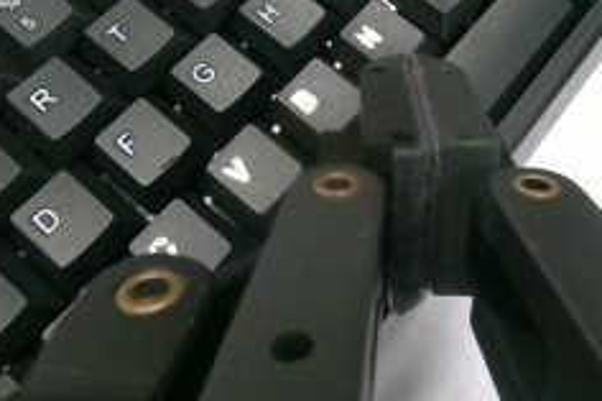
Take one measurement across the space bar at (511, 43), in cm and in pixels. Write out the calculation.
Real span: about 1.6 cm
Edges: (482, 18), (540, 68)
Span in pixels = sqrt((540 - 482)^2 + (68 - 18)^2) = 77 px
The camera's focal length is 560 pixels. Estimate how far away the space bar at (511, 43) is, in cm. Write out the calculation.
Distance from the camera = focal length * real span / span in pixels = 560 * 1.6 / 77 = 11.6 cm
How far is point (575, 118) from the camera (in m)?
0.132
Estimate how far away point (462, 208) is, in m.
0.085
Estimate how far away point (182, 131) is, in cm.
10.3
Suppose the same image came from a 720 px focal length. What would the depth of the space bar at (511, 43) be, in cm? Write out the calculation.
Distance from the camera = focal length * real span / span in pixels = 720 * 1.6 / 77 = 15.0 cm
